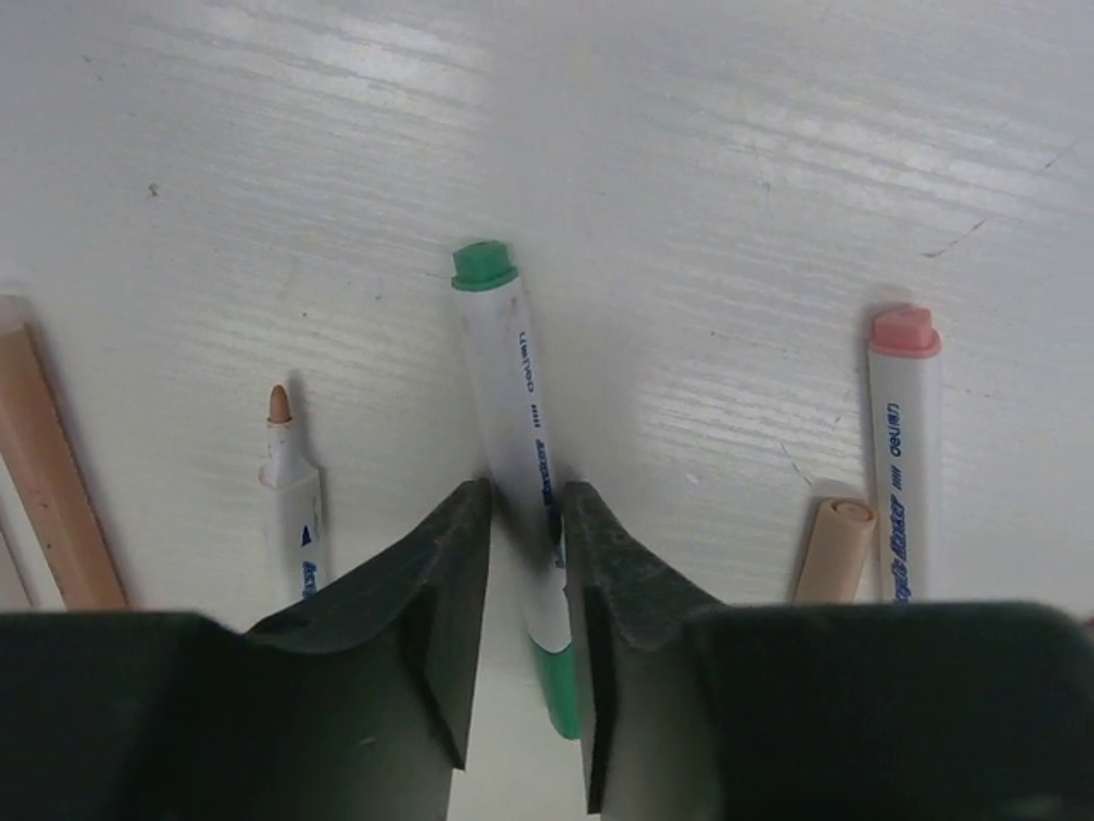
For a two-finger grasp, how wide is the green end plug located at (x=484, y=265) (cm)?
1.1 cm
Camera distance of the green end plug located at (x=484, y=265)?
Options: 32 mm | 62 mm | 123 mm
123 mm
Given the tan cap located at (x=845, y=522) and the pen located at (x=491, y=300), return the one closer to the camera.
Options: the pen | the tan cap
the pen
